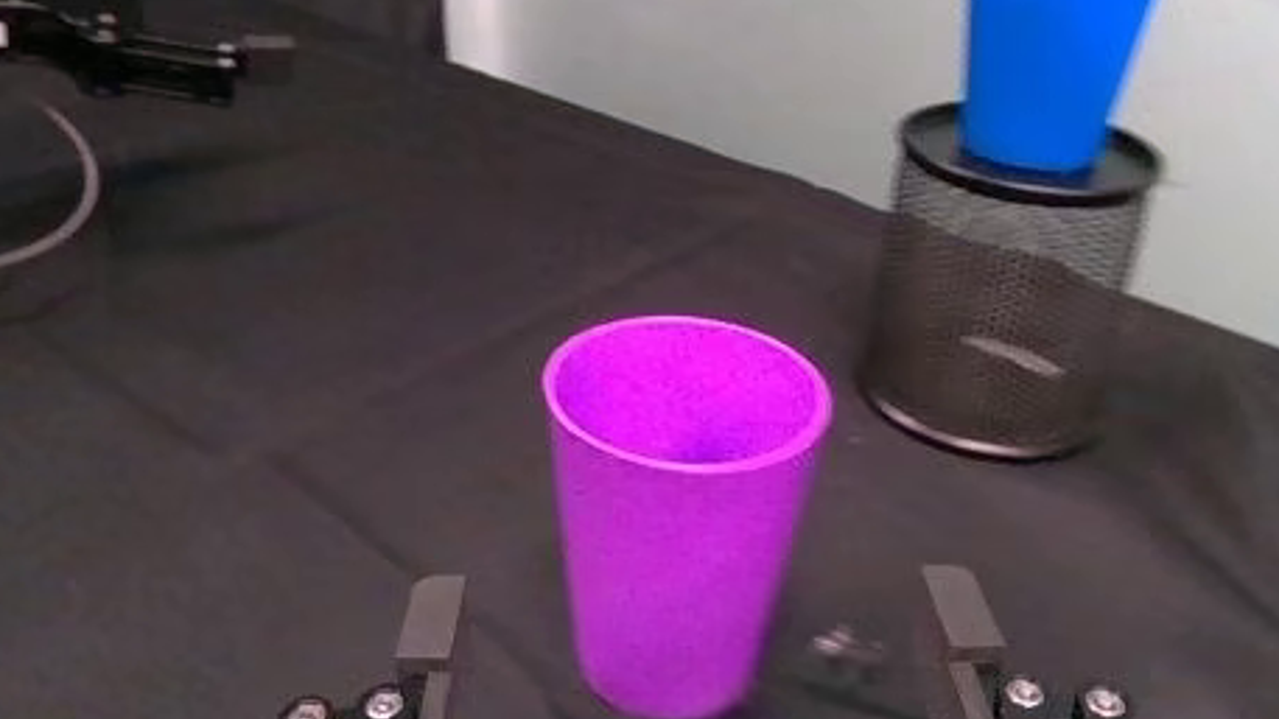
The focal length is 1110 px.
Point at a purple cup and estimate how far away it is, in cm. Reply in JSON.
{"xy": [689, 421], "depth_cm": 28.1}
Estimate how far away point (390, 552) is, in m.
0.31
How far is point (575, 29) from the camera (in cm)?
107.9
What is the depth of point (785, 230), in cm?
52.5
